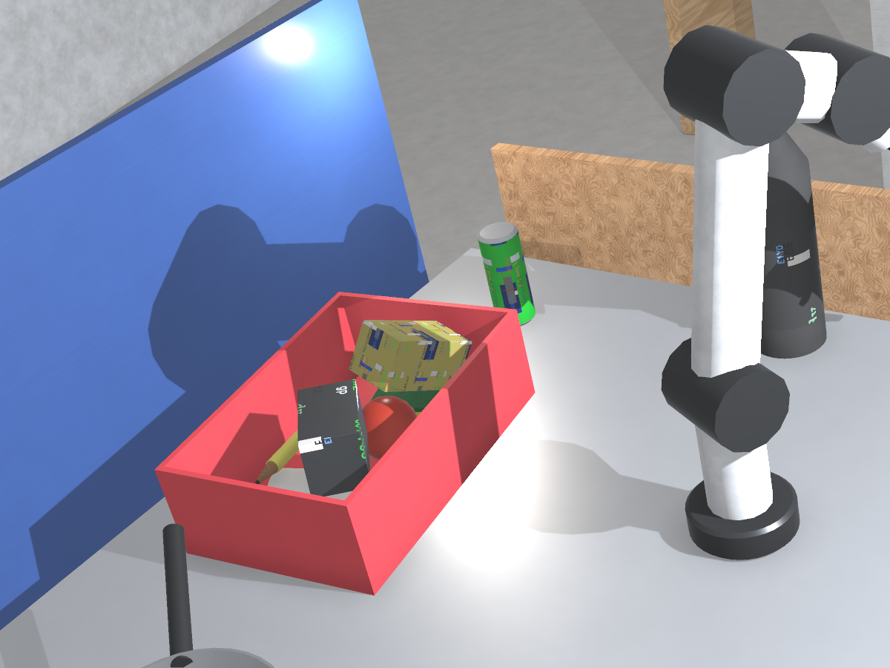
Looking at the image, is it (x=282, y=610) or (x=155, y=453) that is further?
(x=155, y=453)

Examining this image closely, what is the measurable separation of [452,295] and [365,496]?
1.969 ft

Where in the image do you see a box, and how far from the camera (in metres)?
[408, 355], 1.744 metres

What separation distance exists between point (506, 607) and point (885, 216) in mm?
723

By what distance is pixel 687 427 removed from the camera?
1.725 m

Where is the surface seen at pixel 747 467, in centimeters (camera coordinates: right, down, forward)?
(29.7, 13.1, 148.2)

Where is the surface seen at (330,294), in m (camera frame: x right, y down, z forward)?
(-0.164, -0.057, 2.170)

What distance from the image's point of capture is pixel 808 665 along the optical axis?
1.376 meters

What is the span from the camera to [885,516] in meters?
1.525

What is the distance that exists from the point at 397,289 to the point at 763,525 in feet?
2.988

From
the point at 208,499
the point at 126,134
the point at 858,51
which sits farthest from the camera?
the point at 126,134

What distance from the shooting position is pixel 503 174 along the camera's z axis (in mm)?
2243

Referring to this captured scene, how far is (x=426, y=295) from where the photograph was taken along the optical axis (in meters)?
2.123

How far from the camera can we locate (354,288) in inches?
86.94

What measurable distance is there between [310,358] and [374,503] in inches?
13.78

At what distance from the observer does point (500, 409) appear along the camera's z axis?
178.4 cm

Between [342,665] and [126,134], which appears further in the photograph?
[126,134]

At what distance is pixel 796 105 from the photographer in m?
1.316
